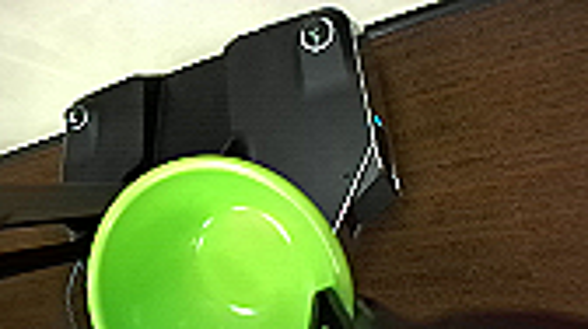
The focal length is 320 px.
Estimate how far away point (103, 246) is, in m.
0.156
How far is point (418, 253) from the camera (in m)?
0.680
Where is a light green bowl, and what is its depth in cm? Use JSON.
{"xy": [218, 253], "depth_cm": 17.8}
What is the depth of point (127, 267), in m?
0.161
